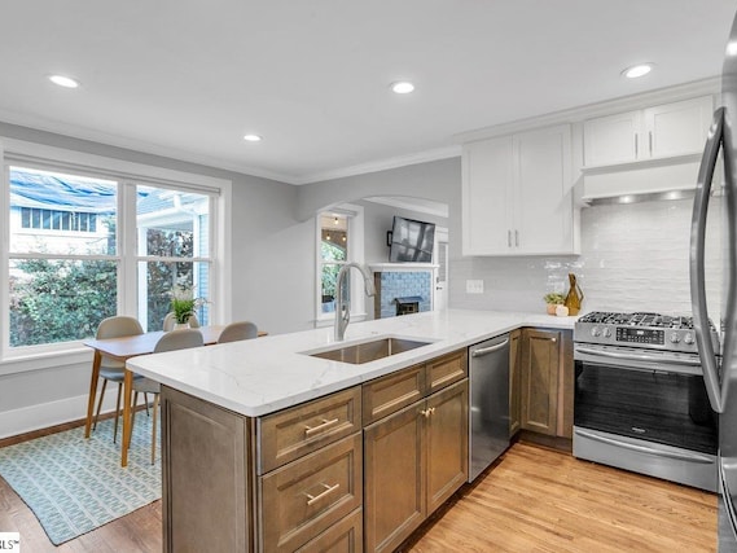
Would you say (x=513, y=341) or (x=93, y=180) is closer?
(x=513, y=341)

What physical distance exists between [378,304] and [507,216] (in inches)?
135

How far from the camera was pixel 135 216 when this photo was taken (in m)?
4.03

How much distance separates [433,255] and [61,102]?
235 inches

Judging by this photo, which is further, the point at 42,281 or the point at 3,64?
the point at 42,281

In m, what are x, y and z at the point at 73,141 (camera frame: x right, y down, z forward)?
(-2.50, -1.14, 3.57)

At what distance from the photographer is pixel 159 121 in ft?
11.0

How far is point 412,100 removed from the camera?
9.60 feet

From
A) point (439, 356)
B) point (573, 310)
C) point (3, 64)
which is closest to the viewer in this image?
point (439, 356)

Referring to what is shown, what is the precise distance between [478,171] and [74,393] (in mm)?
3973

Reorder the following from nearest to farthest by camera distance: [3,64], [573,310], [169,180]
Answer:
[3,64], [573,310], [169,180]

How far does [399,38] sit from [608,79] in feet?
4.61

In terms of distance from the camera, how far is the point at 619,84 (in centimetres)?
267

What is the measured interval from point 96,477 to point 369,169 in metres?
3.65

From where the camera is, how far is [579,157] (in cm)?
314

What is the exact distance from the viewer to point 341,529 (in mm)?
1479

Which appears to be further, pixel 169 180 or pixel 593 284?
pixel 169 180

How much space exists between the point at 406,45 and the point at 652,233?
2292 millimetres

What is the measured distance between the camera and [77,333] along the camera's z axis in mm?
3721

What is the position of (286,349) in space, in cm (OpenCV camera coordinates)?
(-39, 35, 201)

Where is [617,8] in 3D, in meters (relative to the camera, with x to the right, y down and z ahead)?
(1.13, -1.22, 1.90)

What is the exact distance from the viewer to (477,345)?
2.39m

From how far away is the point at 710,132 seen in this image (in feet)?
3.26
